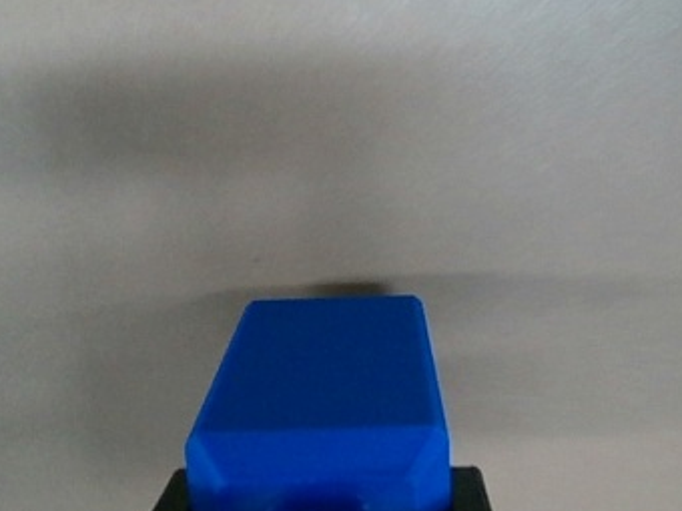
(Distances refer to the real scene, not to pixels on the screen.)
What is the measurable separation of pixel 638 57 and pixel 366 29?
74 mm

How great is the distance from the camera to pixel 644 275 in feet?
0.71

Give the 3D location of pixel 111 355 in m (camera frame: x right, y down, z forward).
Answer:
(-0.066, 0.029, 0.228)

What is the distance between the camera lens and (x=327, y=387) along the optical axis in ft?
0.49

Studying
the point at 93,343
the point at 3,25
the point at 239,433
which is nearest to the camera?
the point at 239,433

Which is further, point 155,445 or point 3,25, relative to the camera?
point 155,445

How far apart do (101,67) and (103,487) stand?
0.12m

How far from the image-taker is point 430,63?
20.4 cm

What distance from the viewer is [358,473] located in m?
0.13

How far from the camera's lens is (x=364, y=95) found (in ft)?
0.68

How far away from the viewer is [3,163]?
214 millimetres

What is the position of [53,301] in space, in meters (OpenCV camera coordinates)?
(-0.082, 0.013, 0.224)

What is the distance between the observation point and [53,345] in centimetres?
22.8

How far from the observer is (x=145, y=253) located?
220 mm

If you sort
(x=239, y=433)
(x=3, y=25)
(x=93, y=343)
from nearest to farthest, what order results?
(x=239, y=433) < (x=3, y=25) < (x=93, y=343)

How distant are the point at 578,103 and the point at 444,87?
3.7cm

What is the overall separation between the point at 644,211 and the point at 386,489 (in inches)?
4.98

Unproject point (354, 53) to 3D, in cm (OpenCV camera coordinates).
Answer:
(0.4, -5.4, 20.4)

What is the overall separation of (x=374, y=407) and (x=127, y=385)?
0.377 ft

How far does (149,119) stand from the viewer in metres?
0.21

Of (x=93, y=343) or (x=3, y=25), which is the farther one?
(x=93, y=343)

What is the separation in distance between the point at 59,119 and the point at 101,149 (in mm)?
14

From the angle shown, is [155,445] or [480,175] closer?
[480,175]
